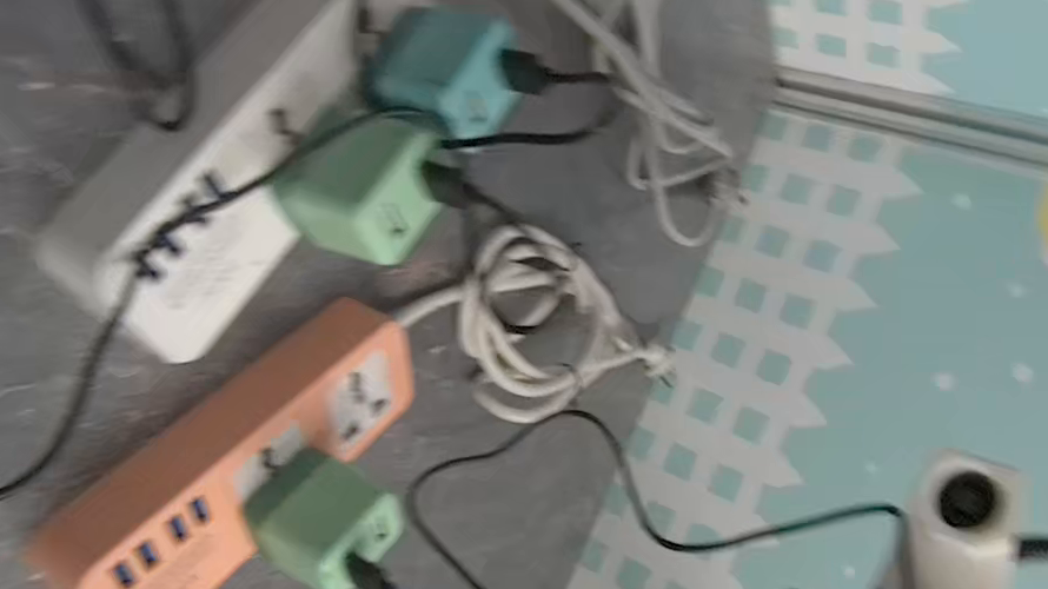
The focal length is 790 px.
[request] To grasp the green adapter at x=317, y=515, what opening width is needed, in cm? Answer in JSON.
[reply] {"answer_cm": 5.0}
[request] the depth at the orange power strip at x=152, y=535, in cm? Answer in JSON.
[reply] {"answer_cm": 27.1}
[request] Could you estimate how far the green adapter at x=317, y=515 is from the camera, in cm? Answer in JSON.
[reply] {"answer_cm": 29.6}
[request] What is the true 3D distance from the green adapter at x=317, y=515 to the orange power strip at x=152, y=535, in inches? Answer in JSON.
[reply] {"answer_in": 2.2}
